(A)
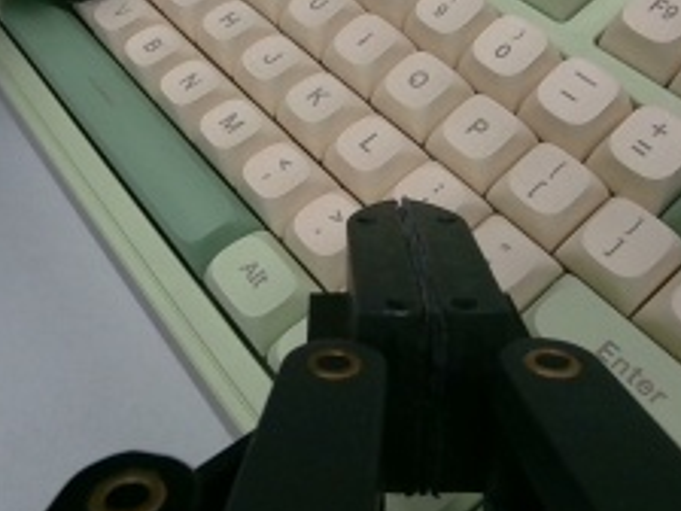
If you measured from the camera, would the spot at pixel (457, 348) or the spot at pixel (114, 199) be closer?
The spot at pixel (457, 348)

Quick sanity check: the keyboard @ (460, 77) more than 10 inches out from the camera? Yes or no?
No

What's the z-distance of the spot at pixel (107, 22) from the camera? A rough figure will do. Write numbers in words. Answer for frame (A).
Seven inches

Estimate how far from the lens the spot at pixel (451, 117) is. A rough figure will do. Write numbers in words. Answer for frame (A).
Six inches

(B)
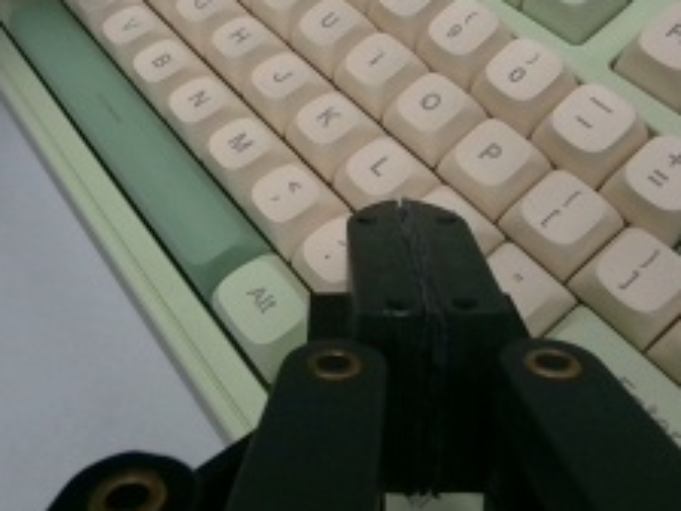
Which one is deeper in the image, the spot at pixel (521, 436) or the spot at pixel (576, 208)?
The spot at pixel (576, 208)

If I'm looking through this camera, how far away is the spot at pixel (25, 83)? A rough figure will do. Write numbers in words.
Seven inches

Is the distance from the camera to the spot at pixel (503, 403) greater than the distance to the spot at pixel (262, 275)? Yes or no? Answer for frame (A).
No

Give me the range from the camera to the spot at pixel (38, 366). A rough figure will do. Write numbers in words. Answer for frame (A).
Seven inches

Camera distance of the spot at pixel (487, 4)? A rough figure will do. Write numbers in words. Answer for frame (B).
Six inches

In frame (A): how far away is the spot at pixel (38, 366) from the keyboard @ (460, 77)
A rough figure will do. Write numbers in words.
Five inches

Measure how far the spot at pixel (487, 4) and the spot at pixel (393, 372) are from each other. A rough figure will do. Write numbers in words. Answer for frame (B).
Five inches

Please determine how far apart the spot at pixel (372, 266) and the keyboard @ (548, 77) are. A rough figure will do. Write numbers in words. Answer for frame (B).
Three inches

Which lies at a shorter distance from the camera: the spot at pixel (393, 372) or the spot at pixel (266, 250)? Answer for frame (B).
The spot at pixel (393, 372)

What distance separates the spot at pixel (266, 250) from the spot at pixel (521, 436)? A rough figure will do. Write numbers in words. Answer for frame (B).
Three inches

